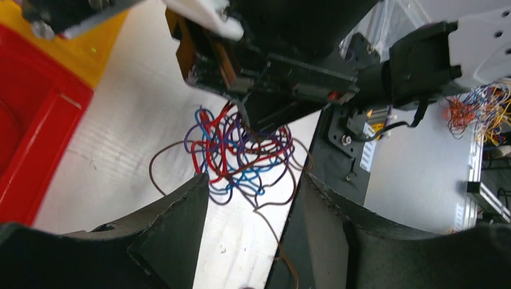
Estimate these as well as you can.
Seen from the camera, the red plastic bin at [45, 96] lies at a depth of 169 millimeters.
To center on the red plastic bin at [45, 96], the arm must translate left.
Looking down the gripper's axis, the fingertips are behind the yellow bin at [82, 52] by 77 millimeters.
